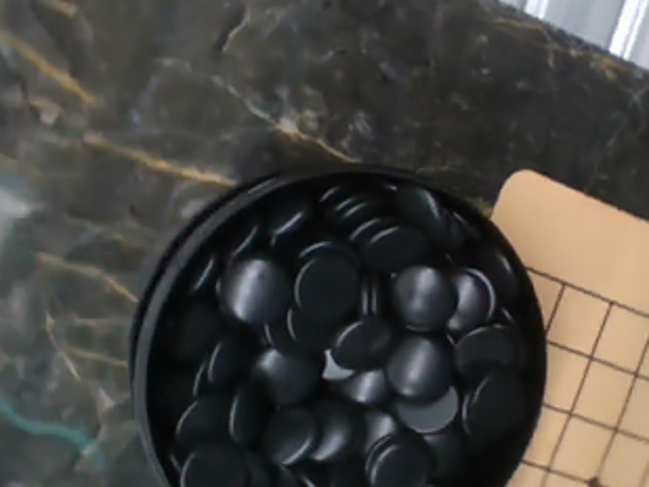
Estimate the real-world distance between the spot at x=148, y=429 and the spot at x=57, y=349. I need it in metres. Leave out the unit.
0.057
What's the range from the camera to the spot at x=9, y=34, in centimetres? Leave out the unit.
29.7
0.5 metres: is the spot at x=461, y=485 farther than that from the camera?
No.
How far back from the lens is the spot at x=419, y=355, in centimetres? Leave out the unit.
30.3
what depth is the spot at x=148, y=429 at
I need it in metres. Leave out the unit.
0.271
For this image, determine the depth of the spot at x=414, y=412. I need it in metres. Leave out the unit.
0.305
